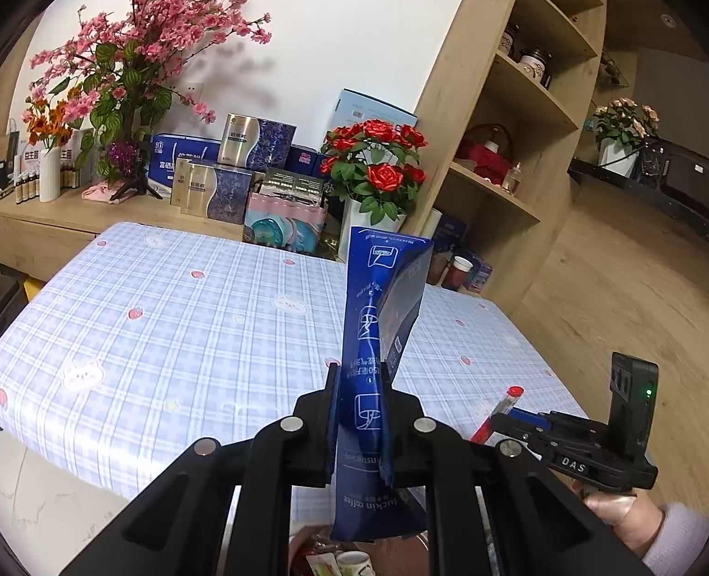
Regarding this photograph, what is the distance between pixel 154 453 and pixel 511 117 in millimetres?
1394

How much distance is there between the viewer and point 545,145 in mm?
760

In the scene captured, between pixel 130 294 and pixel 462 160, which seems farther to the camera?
pixel 462 160

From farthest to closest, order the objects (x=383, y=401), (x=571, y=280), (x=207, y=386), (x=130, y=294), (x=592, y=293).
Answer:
(x=571, y=280)
(x=592, y=293)
(x=130, y=294)
(x=207, y=386)
(x=383, y=401)

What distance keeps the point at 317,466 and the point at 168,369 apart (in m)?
0.327

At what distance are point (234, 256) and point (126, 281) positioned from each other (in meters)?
0.254

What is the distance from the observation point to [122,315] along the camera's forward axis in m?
0.323

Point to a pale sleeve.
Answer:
(676,539)

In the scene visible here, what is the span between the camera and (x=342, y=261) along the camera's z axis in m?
0.822

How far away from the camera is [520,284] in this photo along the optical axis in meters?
0.905

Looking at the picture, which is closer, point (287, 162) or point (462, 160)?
point (462, 160)

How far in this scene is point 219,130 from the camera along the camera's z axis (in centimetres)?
81.8

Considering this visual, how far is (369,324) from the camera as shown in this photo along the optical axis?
0.115 m

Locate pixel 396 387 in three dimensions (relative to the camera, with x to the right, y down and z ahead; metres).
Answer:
(0.066, 0.154, 0.421)

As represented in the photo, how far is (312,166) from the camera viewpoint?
2.785 feet

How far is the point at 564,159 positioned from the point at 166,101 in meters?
1.344

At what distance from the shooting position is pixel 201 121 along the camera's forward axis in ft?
2.566

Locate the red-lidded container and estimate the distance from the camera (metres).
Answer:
(501,407), 0.233 metres

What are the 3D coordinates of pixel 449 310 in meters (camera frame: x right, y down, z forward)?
(0.257, 0.061, 0.736)
